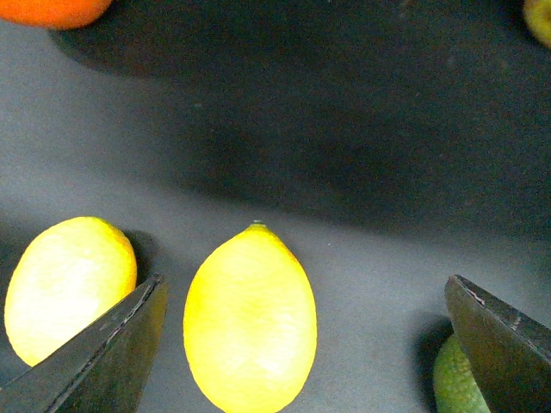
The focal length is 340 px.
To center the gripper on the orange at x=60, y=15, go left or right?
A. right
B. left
B
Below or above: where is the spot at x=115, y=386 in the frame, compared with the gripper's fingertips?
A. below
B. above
A
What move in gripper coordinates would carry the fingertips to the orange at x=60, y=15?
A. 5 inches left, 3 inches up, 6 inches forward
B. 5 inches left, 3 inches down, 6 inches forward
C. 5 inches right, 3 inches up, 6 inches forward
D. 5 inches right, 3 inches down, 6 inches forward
A
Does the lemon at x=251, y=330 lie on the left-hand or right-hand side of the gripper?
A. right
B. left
B
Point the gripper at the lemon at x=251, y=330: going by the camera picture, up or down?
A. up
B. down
B
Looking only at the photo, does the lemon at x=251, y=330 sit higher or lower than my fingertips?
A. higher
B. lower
B
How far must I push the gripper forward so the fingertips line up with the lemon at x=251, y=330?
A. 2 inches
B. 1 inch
B
